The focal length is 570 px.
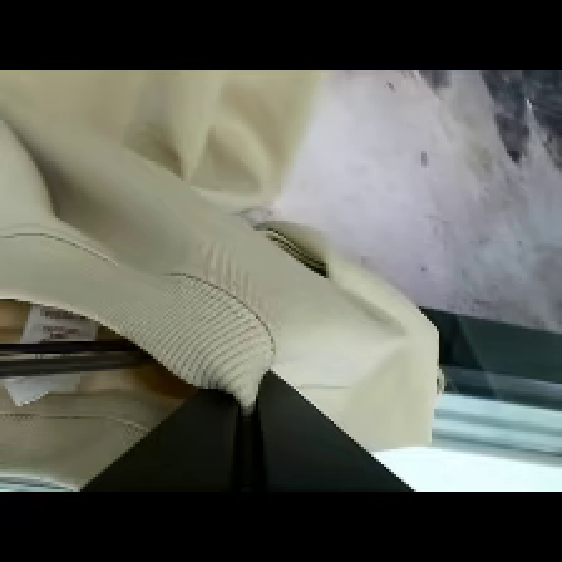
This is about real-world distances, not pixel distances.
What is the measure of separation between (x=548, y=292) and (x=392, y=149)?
0.535 feet

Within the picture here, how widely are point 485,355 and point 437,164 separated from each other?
155 mm

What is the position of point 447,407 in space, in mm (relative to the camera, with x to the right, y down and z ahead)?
(162, 77, 458)

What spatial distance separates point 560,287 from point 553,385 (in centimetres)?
8.4

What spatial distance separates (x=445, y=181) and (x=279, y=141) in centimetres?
11.9

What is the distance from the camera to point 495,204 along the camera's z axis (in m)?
0.397

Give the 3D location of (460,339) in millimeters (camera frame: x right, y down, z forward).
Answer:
(164, 22, 437)

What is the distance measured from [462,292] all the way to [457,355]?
0.171ft

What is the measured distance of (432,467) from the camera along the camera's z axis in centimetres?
47.3

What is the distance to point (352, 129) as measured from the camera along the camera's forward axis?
37.2 centimetres

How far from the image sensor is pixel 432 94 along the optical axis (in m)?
0.367

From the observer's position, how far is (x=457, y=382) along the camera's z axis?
451mm

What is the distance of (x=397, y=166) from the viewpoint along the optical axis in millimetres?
383

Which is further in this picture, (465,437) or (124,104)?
(465,437)

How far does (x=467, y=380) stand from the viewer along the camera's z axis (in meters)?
0.450

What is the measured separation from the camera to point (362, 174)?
15.09 inches

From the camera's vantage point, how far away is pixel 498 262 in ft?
1.356

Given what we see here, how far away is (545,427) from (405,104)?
0.943 feet

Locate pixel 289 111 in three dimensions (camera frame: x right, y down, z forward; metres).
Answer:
(0.028, -0.124, 0.358)

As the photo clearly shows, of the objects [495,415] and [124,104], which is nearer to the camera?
[124,104]
